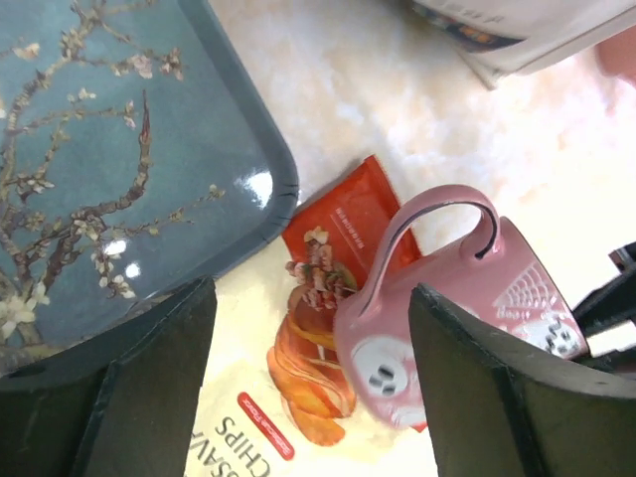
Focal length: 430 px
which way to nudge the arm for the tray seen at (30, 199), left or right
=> left
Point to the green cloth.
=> can't see any green cloth
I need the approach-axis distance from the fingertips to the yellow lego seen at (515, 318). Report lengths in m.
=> not visible
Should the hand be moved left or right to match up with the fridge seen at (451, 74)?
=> no fridge in view
